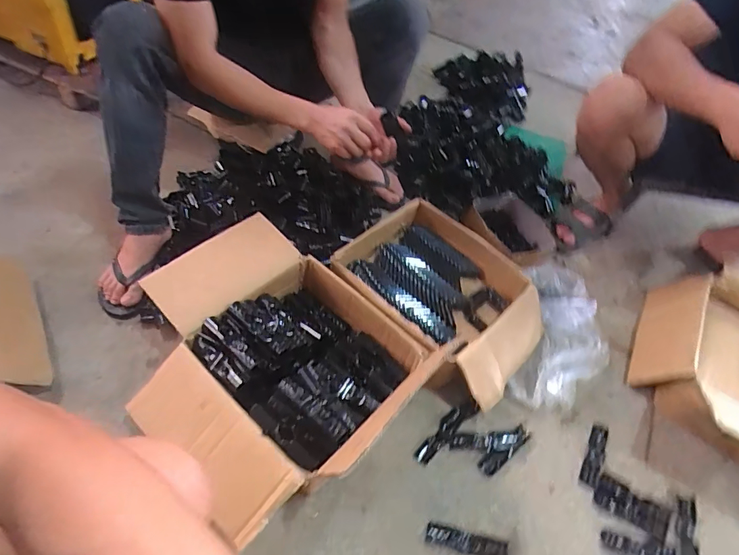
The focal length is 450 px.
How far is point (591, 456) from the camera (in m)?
0.840
